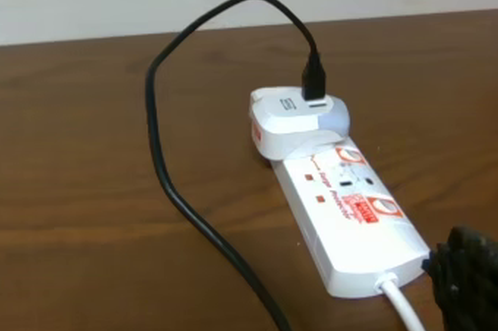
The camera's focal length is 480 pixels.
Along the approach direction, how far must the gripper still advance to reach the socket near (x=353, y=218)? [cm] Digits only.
16.9
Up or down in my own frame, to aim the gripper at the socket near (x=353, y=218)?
down
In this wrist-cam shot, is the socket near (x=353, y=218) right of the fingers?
Yes
